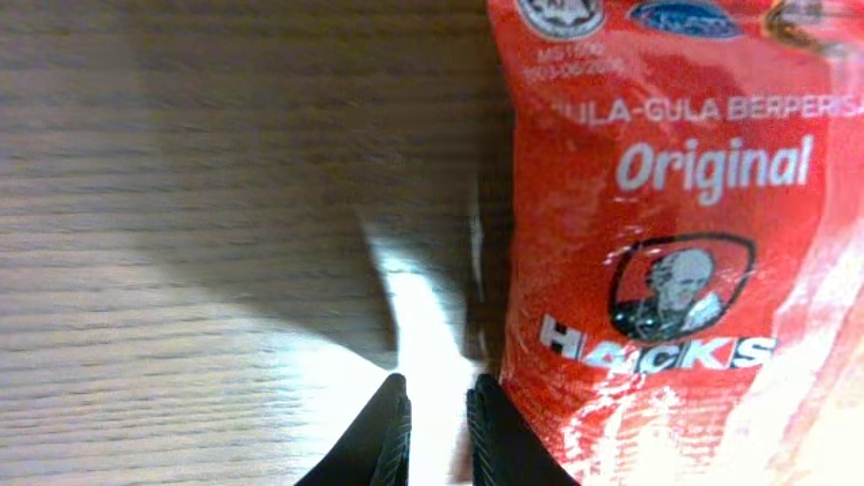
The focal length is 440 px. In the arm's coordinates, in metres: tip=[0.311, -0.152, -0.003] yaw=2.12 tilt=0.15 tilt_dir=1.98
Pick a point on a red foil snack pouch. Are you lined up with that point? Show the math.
Red foil snack pouch: at (682, 353)
Where the gripper would land: (426, 371)
Gap right in the image ≈ 0.039 m
Gap up in the image ≈ 0.024 m
Image right, in the arm's axes = (cos(yaw), sin(yaw)) = (cos(2.12), sin(2.12)) = (-0.522, 0.853)
Image up, in the arm's axes = (-sin(yaw), cos(yaw)) = (-0.853, -0.522)
Move = gap right × image right + gap up × image up = 0.039 × (-0.522, 0.853) + 0.024 × (-0.853, -0.522) = (-0.041, 0.021) m
Target = tip + move = (0.311, -0.152) + (-0.041, 0.021) = (0.270, -0.131) m
Length of the move = √((-0.041)² + 0.021²) = 0.046 m
Lined up (within 0.02 m)? 0.046 ≥ 0.02, so no
